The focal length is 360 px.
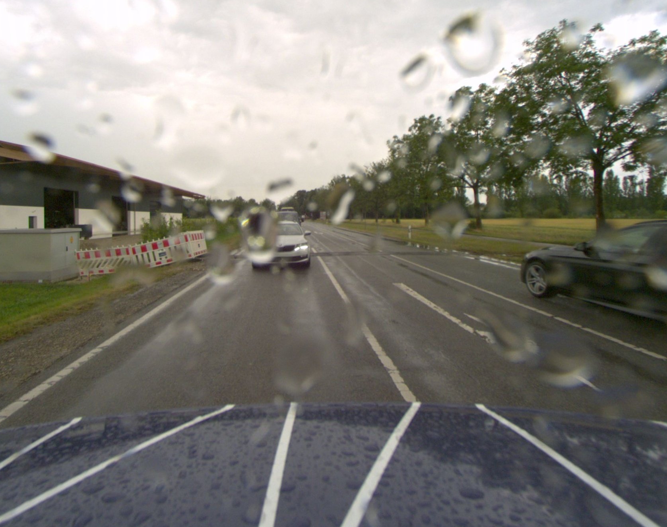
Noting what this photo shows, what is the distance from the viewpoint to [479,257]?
15.3 metres

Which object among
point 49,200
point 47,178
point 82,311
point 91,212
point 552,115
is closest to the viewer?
point 82,311

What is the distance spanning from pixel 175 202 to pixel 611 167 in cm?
7009

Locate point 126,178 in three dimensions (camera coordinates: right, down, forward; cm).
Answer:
(-2779, -1125, 4472)

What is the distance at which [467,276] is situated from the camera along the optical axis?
10.4 metres

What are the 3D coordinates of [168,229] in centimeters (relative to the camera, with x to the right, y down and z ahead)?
(-1030, -208, 2137)

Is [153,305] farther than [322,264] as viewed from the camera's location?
No

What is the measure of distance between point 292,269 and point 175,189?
5579 cm

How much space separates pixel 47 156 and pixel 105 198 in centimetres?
1961

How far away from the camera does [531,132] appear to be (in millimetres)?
23786

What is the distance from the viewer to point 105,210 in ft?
143

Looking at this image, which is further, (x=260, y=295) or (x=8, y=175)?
(x=8, y=175)

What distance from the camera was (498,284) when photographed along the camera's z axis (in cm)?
934

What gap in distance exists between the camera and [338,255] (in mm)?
14949

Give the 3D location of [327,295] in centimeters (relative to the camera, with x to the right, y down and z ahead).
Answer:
(-17, 63, 776)

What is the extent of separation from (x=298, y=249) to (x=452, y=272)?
4.47 meters

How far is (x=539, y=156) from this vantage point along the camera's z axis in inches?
808

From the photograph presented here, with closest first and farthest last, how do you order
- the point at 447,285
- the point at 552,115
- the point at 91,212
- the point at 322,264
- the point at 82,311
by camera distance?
the point at 82,311, the point at 447,285, the point at 322,264, the point at 552,115, the point at 91,212

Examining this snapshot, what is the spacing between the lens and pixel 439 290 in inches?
327

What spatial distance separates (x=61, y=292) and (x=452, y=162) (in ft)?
96.5

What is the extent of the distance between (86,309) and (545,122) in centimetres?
2313

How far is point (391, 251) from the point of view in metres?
16.8

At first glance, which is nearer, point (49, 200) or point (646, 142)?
point (646, 142)
